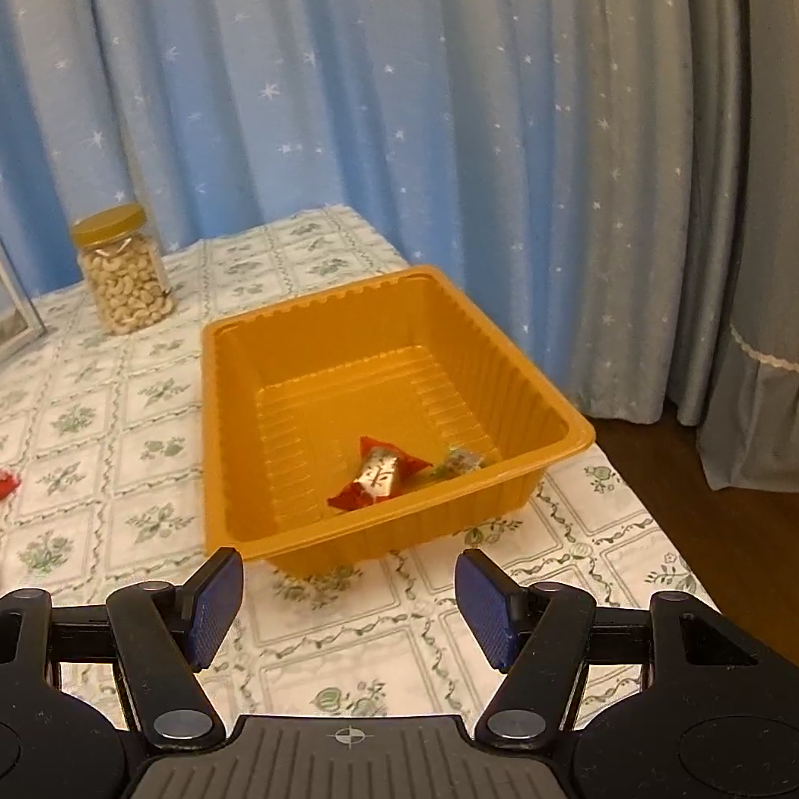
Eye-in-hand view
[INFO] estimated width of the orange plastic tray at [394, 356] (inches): 8.4
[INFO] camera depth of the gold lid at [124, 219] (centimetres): 59.5
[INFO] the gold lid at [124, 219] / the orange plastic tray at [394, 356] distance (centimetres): 35.8
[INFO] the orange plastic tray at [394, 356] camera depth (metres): 0.509
